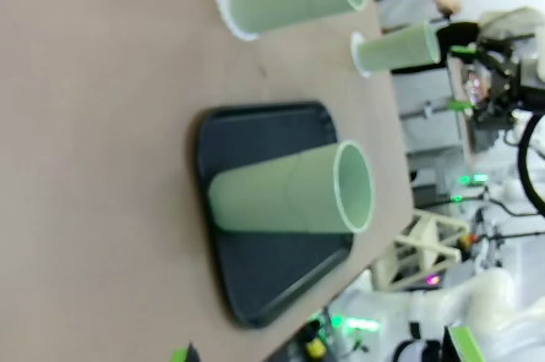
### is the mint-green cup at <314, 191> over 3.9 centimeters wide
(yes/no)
Yes.

